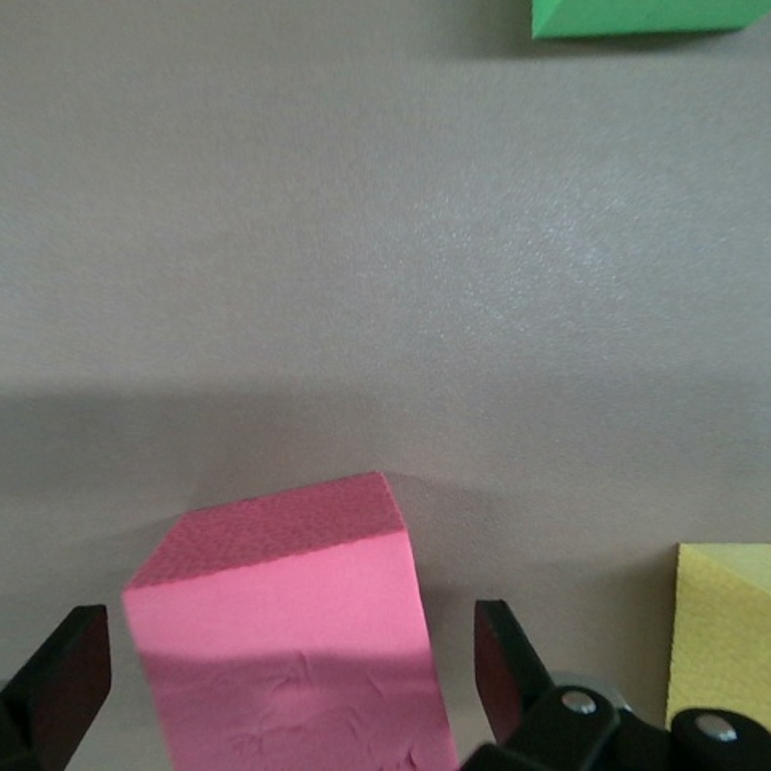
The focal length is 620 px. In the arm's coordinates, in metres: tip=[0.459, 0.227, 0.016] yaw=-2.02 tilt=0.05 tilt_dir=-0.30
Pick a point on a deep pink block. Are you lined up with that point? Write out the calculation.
Deep pink block: at (283, 644)
Where the gripper would land: (292, 614)
Gap right in the image ≈ 0.001 m
Gap up in the image ≈ 0.010 m, after correcting for the viewing angle (in raw pixels, the point is below the landing spot)
Image right, in the arm's axes = (cos(yaw), sin(yaw)) = (cos(-2.02), sin(-2.02)) = (-0.434, -0.901)
Image up, in the arm's axes = (-sin(yaw), cos(yaw)) = (0.901, -0.434)
Move = gap right × image right + gap up × image up = 0.001 × (-0.434, -0.901) + 0.010 × (0.901, -0.434) = (0.009, -0.005) m
Goal = tip + move = (0.459, 0.227) + (0.009, -0.005) = (0.468, 0.222) m
Distance to move = √(0.009² + (-0.005)²) = 0.010 m
Lined up (within 0.02 m)? 0.010 < 0.02, so yes
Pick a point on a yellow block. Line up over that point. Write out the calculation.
Yellow block: at (755, 644)
Where the gripper would land: (292, 614)
Gap right in the image ≈ 0.118 m
Gap up in the image ≈ -0.007 m
Image right, in the arm's axes = (cos(yaw), sin(yaw)) = (cos(-2.02), sin(-2.02)) = (-0.434, -0.901)
Image up, in the arm's axes = (-sin(yaw), cos(yaw)) = (0.901, -0.434)
Move = gap right × image right + gap up × image up = 0.118 × (-0.434, -0.901) + (-0.007) × (0.901, -0.434) = (-0.058, -0.103) m
Goal = tip + move = (0.459, 0.227) + (-0.058, -0.103) = (0.401, 0.124) m
Distance to move = √((-0.058)² + (-0.103)²) = 0.118 m
Already lined up (within 0.02 m)? 0.118 ≥ 0.02, so no
